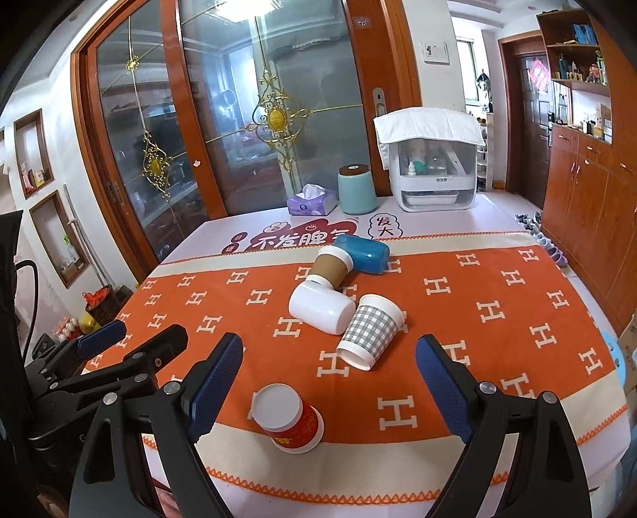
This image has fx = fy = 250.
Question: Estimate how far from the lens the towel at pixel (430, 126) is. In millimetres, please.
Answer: Looks like 523 millimetres.

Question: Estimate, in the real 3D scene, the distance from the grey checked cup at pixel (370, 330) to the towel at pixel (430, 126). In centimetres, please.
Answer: About 55.5 centimetres, straight-line.

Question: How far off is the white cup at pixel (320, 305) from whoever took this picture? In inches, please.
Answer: It's about 14.8 inches away.

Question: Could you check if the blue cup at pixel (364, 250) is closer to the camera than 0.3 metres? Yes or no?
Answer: no

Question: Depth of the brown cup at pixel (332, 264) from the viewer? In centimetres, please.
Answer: Around 44.7 centimetres.

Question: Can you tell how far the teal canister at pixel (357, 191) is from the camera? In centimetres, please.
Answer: The depth is 68.9 centimetres.

